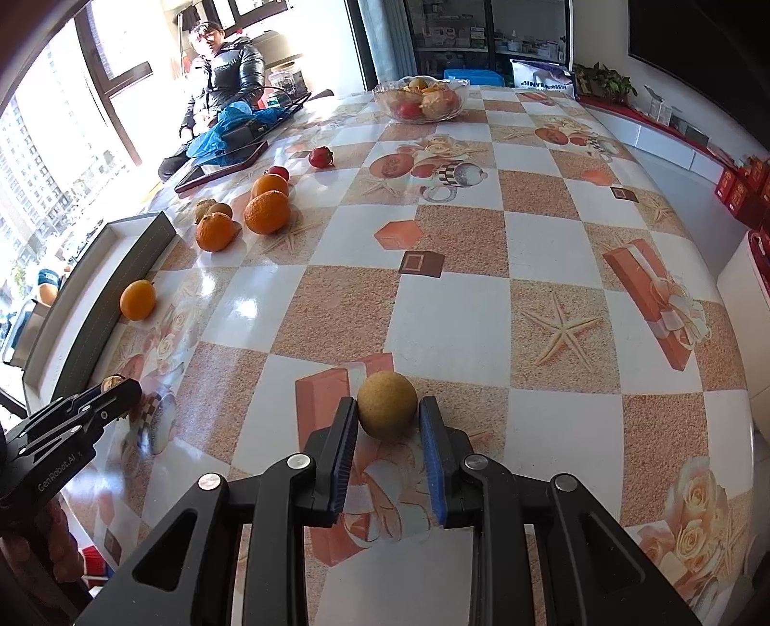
[INFO] the phone at pixel (x=204, y=168) / the round tan fruit at pixel (x=386, y=394) distance: 47.4 centimetres.
[INFO] the round tan fruit at pixel (x=386, y=394) breadth: 2.4 centimetres.
